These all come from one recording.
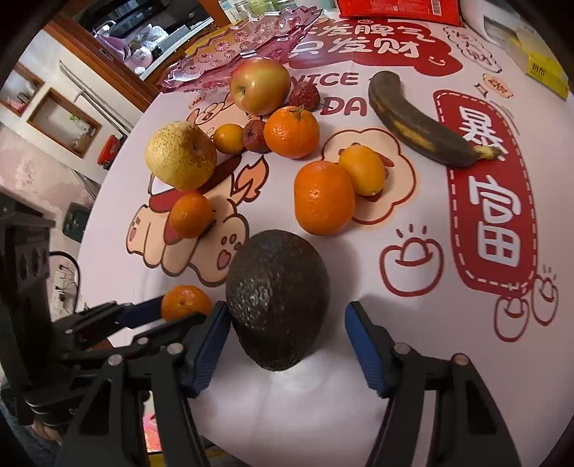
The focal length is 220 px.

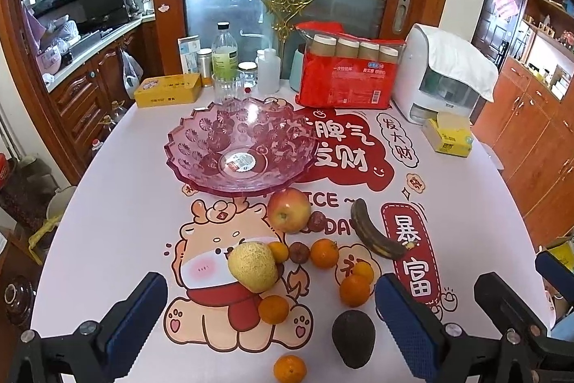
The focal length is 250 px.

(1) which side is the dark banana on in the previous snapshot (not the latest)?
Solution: Right.
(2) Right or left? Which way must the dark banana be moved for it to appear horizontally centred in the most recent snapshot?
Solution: Left.
